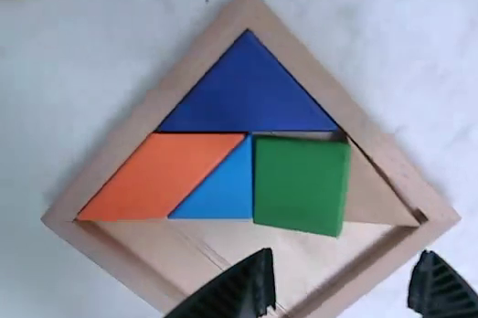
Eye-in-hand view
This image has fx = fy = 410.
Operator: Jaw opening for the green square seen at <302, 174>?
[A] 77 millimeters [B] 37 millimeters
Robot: B
